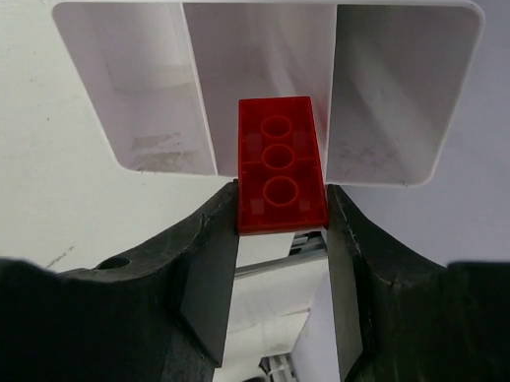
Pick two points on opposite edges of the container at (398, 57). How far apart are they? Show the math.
True size ≈ 15.9 cm
Edge pixels: (61, 36), (469, 61)
Size in pixels = √((469 − 61)² + (61 − 36)²) = 409 px
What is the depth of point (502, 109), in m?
0.23
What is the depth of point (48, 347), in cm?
4.0
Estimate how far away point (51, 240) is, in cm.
30.8
